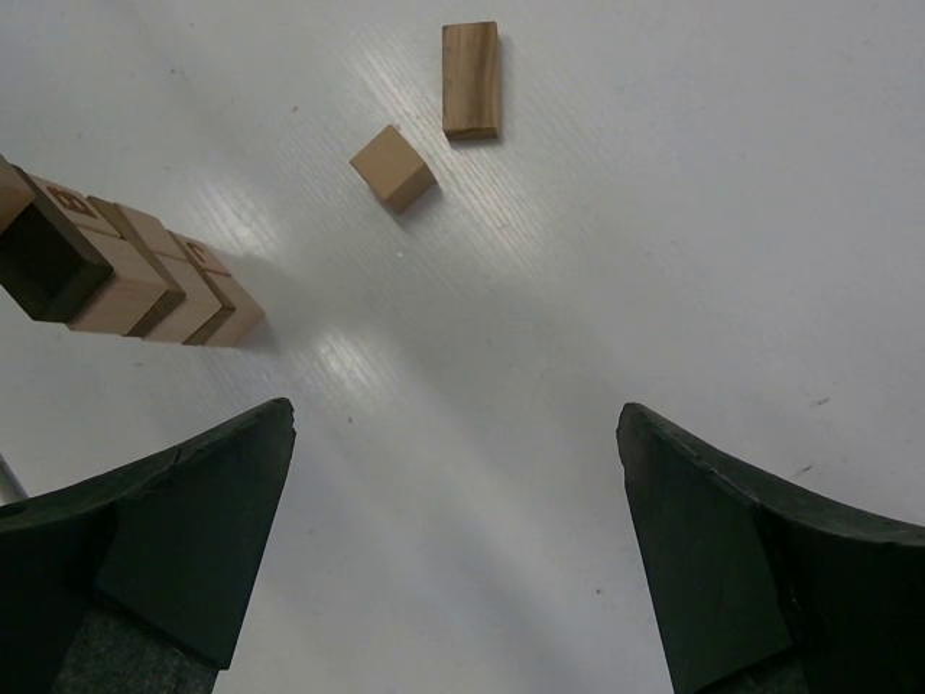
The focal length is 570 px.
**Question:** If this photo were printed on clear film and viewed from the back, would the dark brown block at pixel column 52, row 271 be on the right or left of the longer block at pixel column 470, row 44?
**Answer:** right

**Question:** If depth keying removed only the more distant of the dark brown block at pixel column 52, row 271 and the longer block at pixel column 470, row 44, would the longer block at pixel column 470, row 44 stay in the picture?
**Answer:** no

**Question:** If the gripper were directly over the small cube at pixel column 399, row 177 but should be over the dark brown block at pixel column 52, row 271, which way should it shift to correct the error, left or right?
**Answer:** left

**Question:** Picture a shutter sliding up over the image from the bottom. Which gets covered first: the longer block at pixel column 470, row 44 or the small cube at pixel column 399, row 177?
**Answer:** the small cube

